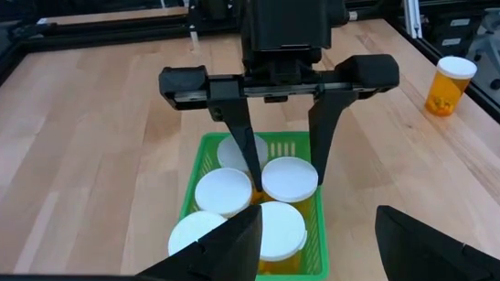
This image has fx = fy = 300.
Which of the pill bottle at column 455, row 68 or the white cap at column 284, row 236 survives longer if the picture is cropped downward from its top? -> The white cap.
If this photo were turned upside down, would the pill bottle at column 455, row 68 show up to the left or right of the white cap at column 284, row 236? -> Left.
Which vertical edge of the frame is the closest one to the pill bottle at column 455, row 68, right or left? -> Right.
